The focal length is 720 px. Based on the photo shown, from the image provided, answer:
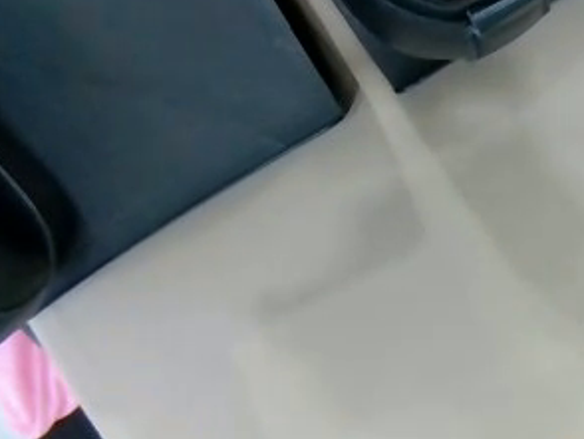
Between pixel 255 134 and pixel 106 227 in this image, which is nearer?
pixel 255 134

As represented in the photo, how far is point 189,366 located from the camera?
386 mm

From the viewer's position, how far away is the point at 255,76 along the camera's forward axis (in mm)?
286

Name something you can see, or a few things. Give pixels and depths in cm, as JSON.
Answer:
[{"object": "stand", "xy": [82, 22], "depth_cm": 28.8}]

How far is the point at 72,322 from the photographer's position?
1.317ft

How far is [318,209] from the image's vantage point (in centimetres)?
35.6

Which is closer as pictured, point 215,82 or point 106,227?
point 215,82

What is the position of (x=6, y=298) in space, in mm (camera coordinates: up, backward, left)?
(-26, -259, 109)

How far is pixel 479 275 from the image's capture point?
1.115 feet

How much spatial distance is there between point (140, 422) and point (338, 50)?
0.761 ft

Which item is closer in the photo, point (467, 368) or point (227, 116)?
point (227, 116)

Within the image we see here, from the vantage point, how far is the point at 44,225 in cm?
29.7

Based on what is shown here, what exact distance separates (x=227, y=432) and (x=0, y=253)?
0.181 metres

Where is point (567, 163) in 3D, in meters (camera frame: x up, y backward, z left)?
(0.029, -0.322, -0.128)

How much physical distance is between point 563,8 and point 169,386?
0.283m

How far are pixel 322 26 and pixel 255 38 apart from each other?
0.189 feet

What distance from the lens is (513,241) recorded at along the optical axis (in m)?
0.334

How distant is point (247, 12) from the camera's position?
0.278 meters
